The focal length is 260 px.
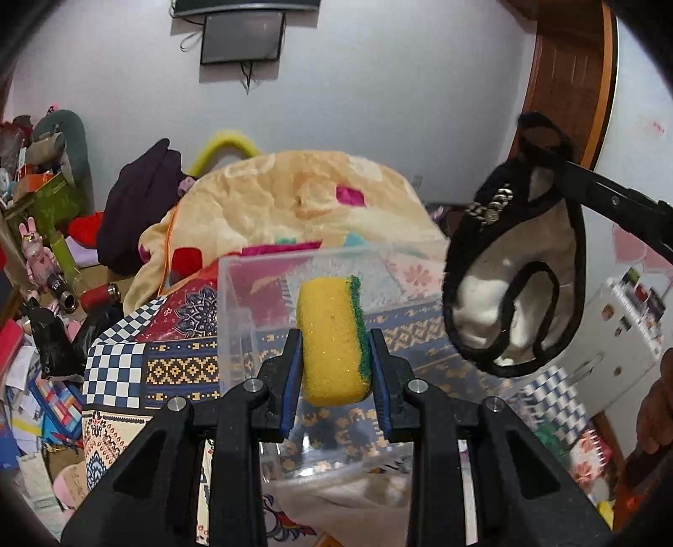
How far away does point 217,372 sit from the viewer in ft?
0.635

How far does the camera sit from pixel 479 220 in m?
0.122

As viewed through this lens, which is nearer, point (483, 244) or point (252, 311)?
point (483, 244)

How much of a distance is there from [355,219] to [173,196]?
20.41 inches

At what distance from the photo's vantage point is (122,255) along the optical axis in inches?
20.01

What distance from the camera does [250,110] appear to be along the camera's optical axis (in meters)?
1.121

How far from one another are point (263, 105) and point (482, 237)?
1.402 m

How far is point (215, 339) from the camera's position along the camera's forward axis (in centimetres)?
21.7

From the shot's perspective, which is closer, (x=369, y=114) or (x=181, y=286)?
(x=181, y=286)

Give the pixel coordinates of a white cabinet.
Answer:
(623, 333)

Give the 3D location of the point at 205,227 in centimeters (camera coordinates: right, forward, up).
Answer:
(-30.3, 53.3, 10.2)

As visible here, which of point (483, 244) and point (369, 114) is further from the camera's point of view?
point (369, 114)

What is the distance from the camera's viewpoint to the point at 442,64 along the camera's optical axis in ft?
3.800

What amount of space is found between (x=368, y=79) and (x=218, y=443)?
161.0 cm

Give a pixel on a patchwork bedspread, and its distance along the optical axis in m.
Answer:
[139,366], 0.177 m

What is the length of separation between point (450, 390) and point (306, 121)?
1.448 meters

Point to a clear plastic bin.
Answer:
(253,312)

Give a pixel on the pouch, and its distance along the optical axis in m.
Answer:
[513, 286], 0.120 m

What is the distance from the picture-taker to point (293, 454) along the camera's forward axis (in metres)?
0.151

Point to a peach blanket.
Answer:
[295,202]

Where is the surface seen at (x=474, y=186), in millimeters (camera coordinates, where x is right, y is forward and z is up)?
(1213, 1965, 753)

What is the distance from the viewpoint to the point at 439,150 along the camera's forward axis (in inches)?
64.01
